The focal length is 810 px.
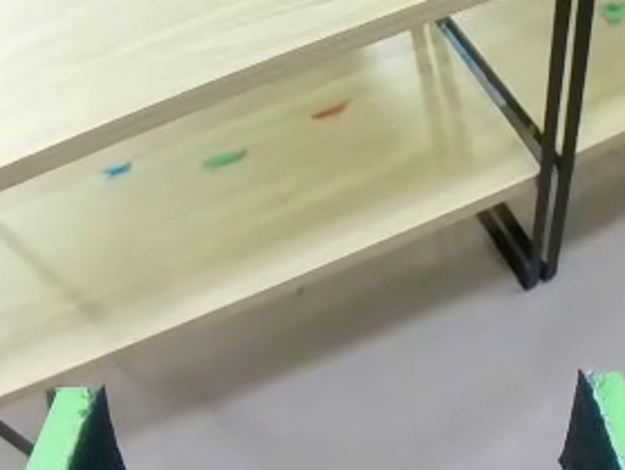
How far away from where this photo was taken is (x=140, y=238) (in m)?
0.531

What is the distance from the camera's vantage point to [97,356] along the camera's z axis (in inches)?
19.25

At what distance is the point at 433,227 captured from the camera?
50.8 centimetres

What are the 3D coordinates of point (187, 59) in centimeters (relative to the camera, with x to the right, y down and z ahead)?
(-5.6, -7.8, 35.5)

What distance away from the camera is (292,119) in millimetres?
566

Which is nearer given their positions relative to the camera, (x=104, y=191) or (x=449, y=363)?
(x=104, y=191)

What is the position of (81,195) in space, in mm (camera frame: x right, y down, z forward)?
(-163, -27, 558)

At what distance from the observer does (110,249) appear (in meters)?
0.530

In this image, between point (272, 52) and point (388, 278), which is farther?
point (388, 278)

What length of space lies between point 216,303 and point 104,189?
0.130 meters

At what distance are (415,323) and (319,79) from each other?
207 mm

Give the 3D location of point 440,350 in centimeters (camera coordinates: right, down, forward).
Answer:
(9.9, 9.0, 62.5)

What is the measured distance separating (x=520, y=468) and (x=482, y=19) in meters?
0.336

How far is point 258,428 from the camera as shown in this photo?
2.014ft

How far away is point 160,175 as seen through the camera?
0.557 meters

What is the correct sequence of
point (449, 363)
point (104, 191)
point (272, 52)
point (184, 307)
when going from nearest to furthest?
1. point (272, 52)
2. point (184, 307)
3. point (104, 191)
4. point (449, 363)

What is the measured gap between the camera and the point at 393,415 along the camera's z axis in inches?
23.74

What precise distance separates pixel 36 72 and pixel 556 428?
1.432 ft

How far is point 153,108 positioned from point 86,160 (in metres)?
0.247

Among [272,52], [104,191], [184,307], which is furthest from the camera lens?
[104,191]

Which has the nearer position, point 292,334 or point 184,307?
point 184,307

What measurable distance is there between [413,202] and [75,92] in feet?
0.782

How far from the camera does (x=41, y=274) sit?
52.7cm
